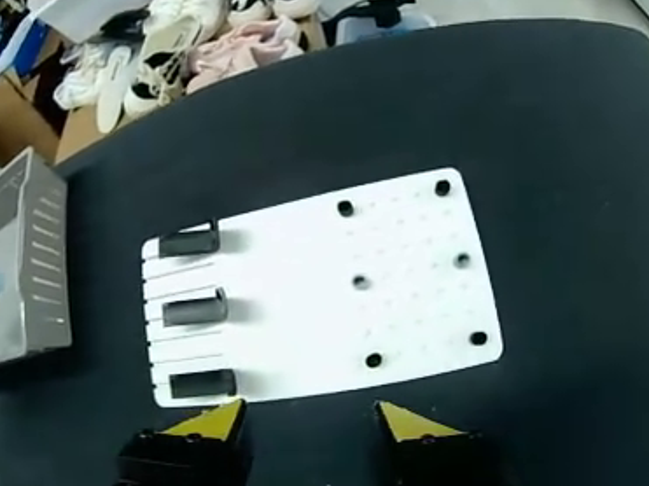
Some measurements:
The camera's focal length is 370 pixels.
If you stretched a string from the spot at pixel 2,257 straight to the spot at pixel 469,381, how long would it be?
24.5 inches.
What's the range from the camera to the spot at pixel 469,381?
10.0 inches.
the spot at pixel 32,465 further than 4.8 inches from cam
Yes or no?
Yes.
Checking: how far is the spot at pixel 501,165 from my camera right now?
11.5 inches.
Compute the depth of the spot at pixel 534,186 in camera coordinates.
11.1 inches.
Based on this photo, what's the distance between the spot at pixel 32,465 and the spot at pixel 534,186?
26.2 inches.
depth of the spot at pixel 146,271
12.8 inches.
